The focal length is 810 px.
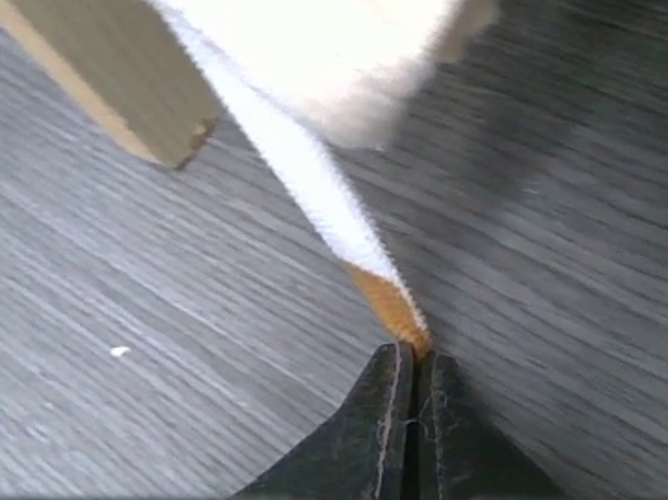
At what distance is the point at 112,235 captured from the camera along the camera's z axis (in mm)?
196

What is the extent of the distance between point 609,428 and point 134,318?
10.4 centimetres

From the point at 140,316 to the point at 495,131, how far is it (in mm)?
88

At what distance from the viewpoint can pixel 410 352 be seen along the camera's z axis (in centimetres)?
14.2

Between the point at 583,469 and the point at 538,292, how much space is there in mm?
35

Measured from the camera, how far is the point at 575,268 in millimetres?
153

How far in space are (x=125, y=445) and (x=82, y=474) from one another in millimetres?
11

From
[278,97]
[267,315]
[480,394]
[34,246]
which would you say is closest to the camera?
[278,97]

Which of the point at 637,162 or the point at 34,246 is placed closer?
the point at 637,162

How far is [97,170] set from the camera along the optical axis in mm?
207

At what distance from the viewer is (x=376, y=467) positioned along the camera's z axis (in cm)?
9.0

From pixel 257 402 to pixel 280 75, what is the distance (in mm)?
96

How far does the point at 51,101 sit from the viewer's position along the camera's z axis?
22.4 cm

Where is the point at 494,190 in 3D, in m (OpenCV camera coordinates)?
(0.034, -0.012, 0.168)

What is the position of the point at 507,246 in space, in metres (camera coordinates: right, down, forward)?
(0.035, -0.001, 0.161)

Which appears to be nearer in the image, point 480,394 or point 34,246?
point 480,394

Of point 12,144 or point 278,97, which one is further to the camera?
point 12,144

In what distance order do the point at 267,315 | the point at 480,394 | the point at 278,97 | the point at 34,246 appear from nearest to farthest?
the point at 278,97 → the point at 480,394 → the point at 267,315 → the point at 34,246

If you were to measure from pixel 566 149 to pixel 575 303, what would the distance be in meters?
0.04

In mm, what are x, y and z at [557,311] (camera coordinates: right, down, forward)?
(43, 12, 151)

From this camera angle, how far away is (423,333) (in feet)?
0.49

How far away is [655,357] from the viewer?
14.0cm

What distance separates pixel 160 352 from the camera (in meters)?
0.18
